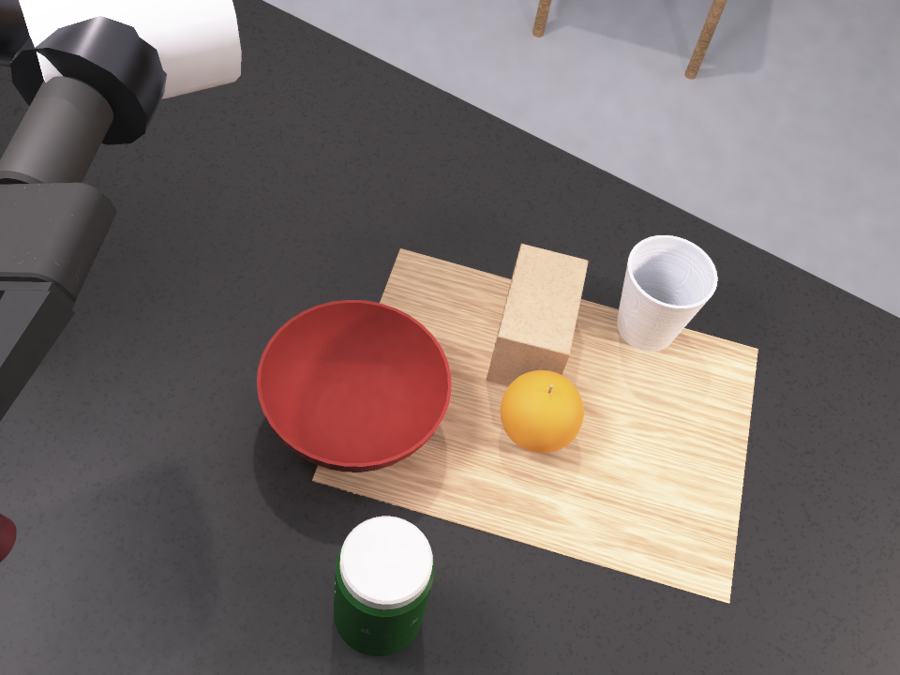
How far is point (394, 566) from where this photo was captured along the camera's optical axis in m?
0.72

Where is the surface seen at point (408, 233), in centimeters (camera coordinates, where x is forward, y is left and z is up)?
(104.2, 4.2, 10.5)

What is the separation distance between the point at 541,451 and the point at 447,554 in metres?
0.12

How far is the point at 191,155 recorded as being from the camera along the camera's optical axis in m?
1.07

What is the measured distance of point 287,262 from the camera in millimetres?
1006

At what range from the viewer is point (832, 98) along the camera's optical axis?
249.1 centimetres

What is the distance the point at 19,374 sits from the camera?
52.1cm

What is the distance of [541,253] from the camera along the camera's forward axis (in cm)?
94.8

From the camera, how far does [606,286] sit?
1.03 meters

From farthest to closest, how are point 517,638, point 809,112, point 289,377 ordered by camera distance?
point 809,112 > point 289,377 > point 517,638

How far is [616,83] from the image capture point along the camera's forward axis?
7.988ft

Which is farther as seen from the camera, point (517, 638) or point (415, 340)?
point (415, 340)

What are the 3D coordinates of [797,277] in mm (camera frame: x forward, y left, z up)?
(1067, -359, 62)

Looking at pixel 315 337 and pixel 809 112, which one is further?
pixel 809 112

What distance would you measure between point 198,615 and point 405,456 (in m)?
0.20

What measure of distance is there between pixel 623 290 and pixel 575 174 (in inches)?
8.02

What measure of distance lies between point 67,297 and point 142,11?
187 millimetres
